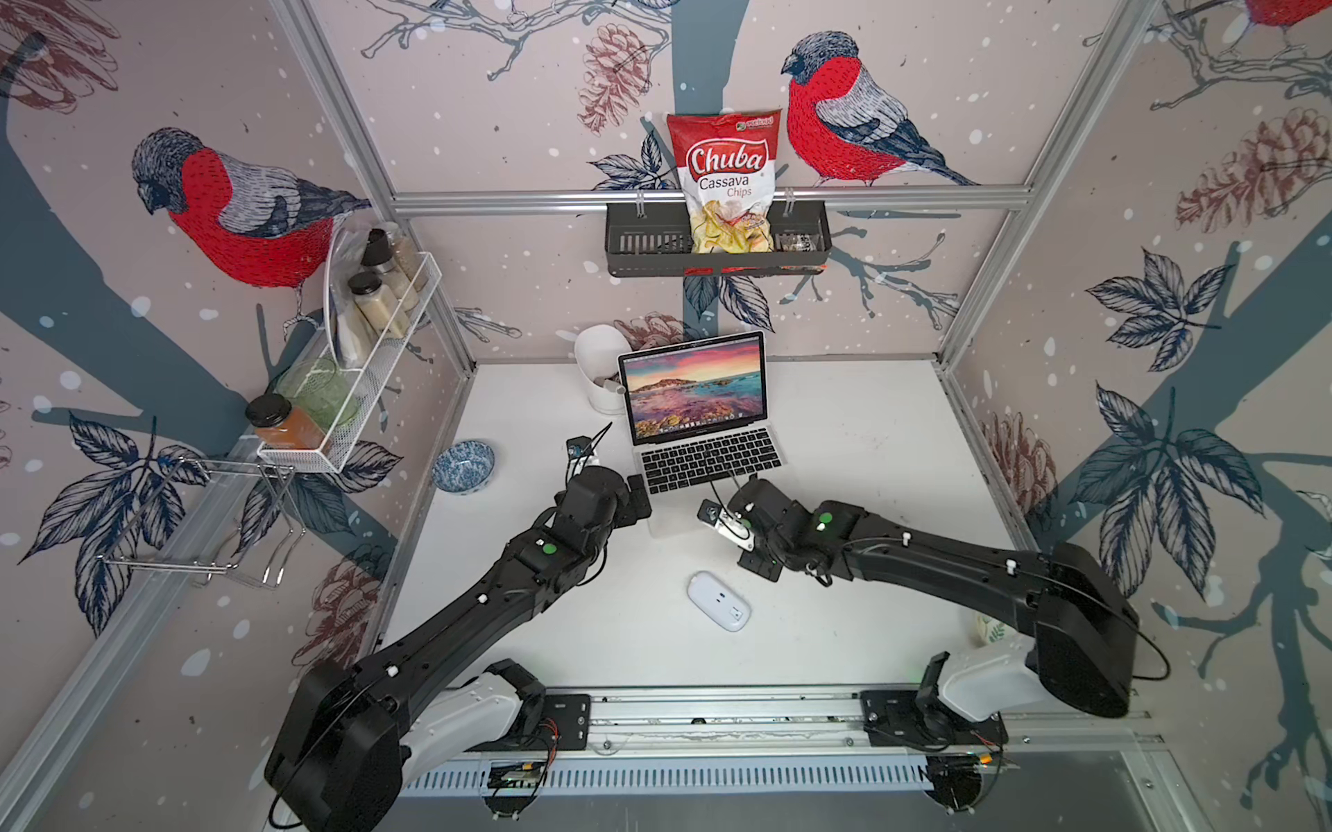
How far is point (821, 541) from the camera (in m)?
0.58
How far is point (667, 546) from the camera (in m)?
0.93
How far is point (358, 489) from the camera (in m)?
0.88
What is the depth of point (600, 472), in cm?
65.5
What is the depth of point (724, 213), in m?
0.87
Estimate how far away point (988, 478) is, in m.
1.05
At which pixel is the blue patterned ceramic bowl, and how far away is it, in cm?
(465, 466), 103.3 cm
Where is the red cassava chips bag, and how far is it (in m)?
(729, 181), 0.841 m
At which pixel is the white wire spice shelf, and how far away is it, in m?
(377, 284), 0.767 m
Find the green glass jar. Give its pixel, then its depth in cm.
(331, 399), 67.8 cm
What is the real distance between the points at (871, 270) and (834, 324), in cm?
15.5
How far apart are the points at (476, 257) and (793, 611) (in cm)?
93.7
